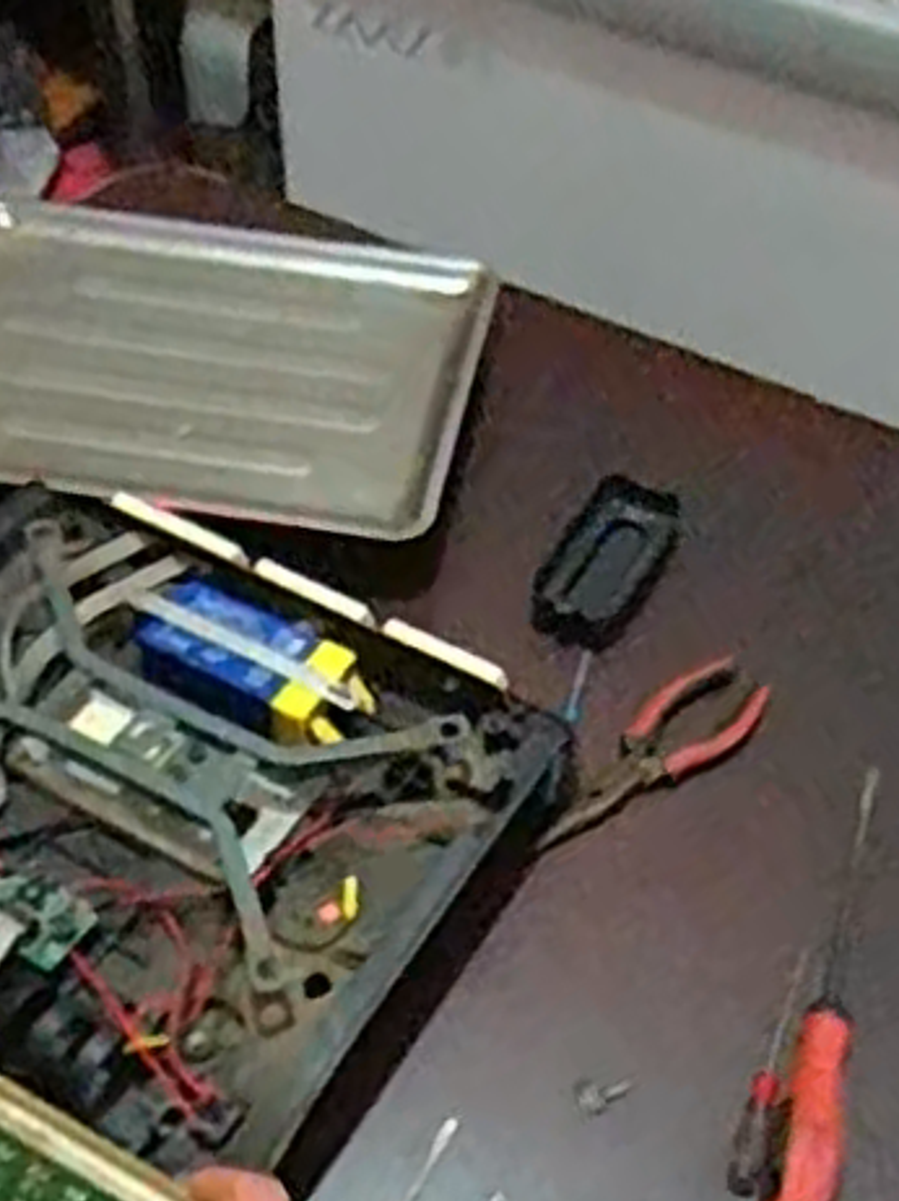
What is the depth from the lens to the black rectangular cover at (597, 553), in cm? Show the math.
Opposite edges: (655, 488), (556, 641)
Actual size across the view ≈ 10.3 cm
Apparent size = √((655 - 556)² + (641 - 488)²) = 182 px
Focal length ≈ 1570 px
Depth = focal length × actual size / apparent size = 1570 × 10.3 / 182 = 88.9 cm
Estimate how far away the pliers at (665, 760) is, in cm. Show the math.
Opposite edges: (538, 839), (765, 714)
Actual size across the view ≈ 13.2 cm
Apparent size = √((765 - 538)² + (839 - 714)²) = 259 px
Depth = focal length × actual size / apparent size = 1570 × 13.2 / 259 = 80.0 cm
